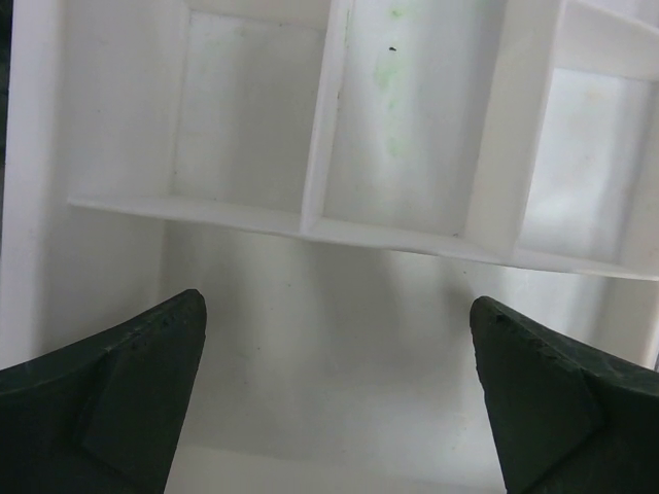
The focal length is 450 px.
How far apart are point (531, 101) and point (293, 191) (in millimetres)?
76

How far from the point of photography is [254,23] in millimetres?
142

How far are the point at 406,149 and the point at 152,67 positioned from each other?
79 millimetres

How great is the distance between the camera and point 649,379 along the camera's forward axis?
0.076 m

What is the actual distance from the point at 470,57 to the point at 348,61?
0.038m

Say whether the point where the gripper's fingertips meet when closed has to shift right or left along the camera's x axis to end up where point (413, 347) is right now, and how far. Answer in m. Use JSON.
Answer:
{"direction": "right", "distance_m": 0.027}

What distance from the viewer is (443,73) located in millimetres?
140

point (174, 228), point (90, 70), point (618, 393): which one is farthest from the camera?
point (174, 228)

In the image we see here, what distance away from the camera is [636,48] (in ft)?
0.397

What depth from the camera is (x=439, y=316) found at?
15.2 cm

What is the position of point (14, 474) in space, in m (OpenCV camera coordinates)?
(-0.045, 0.033, 0.065)

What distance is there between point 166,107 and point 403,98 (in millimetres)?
73

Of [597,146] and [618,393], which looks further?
[597,146]

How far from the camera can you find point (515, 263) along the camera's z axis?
121 mm

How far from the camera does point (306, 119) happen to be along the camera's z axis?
146 millimetres

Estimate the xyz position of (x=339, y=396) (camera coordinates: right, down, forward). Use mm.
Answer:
(4, 53, 157)

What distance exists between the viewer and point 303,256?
0.151 meters

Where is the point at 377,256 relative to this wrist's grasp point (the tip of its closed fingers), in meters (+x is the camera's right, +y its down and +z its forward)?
(0.014, -0.016, 0.000)

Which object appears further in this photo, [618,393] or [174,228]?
[174,228]

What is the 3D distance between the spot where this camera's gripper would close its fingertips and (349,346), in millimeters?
17

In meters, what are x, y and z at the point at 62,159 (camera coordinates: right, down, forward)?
(-0.056, -0.018, 0.094)

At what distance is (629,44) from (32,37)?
5.73 inches

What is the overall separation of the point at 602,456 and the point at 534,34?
0.103 meters

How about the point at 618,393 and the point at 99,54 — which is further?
the point at 99,54

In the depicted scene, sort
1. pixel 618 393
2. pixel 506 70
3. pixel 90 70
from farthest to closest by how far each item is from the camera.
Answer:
pixel 506 70, pixel 90 70, pixel 618 393

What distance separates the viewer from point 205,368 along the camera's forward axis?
0.158 metres

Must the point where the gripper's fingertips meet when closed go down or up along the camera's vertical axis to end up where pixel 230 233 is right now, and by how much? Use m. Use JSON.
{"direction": "up", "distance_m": 0.023}
